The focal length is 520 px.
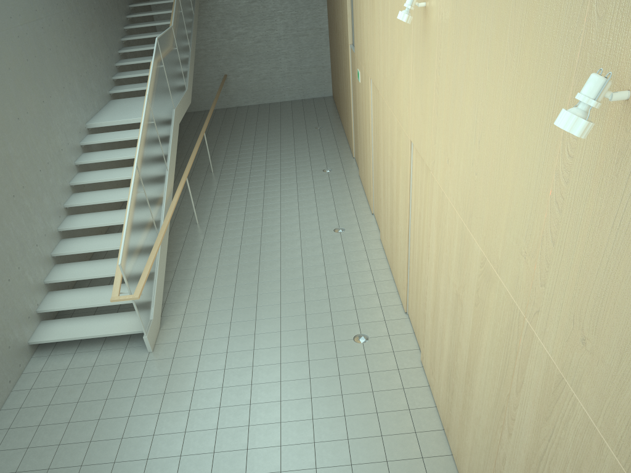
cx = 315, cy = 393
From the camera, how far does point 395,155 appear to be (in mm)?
6041

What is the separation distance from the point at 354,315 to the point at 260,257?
7.38 ft

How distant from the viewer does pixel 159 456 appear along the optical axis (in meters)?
5.05

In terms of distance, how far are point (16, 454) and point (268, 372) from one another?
2.69 meters

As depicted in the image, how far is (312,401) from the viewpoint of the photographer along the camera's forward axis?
5448 millimetres

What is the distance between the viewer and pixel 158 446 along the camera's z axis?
5.15 meters

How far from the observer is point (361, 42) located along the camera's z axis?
8022 millimetres

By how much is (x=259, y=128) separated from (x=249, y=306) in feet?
28.8

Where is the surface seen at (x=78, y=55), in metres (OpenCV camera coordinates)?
(-4.04, -5.75, 8.92)

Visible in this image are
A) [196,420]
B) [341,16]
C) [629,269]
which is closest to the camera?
[629,269]

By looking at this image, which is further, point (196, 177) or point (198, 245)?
point (196, 177)

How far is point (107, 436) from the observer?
5324 millimetres

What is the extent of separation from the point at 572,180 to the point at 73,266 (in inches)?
269

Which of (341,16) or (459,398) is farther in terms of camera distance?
(341,16)

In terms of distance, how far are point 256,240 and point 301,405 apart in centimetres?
414

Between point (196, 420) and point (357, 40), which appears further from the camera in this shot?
point (357, 40)

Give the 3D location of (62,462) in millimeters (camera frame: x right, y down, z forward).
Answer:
(-2471, 675, 5113)

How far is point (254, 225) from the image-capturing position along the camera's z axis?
8.98m

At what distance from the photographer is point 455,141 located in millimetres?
3662

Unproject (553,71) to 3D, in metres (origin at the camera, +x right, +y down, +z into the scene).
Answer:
(0.99, -1.34, 2.18)

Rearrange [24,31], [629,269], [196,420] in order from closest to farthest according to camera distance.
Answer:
1. [629,269]
2. [196,420]
3. [24,31]

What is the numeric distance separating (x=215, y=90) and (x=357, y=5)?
8.70m

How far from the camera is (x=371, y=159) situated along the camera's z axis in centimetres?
829
